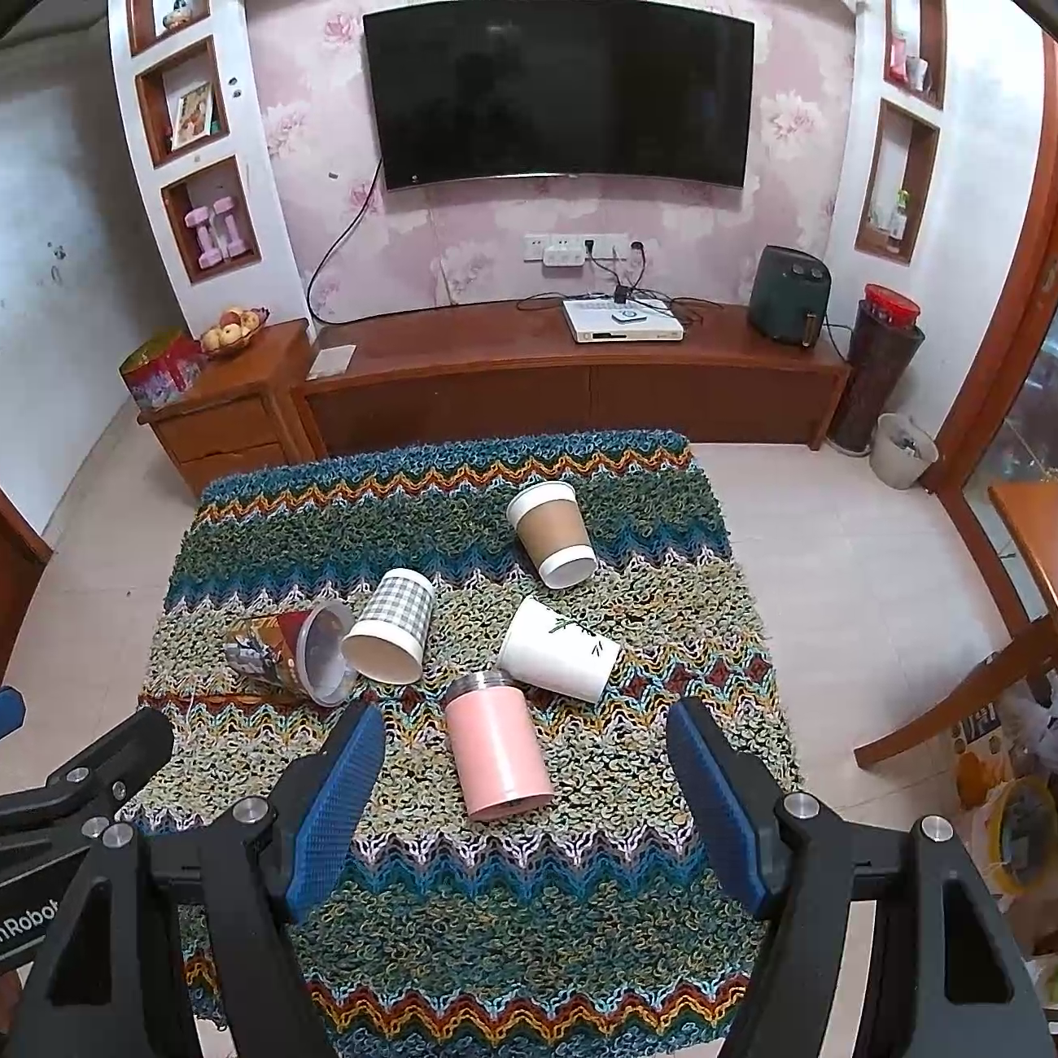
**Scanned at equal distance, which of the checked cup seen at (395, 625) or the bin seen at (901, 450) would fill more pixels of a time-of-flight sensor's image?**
the bin

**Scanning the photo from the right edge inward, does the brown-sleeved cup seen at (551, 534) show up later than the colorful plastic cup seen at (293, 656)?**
no

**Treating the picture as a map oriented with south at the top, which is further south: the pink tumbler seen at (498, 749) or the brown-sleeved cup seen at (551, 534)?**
the brown-sleeved cup

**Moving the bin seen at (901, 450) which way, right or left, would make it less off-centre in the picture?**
left

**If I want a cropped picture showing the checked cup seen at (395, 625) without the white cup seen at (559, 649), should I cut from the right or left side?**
right

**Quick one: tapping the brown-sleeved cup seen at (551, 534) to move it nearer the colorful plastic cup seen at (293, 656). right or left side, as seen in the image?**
right

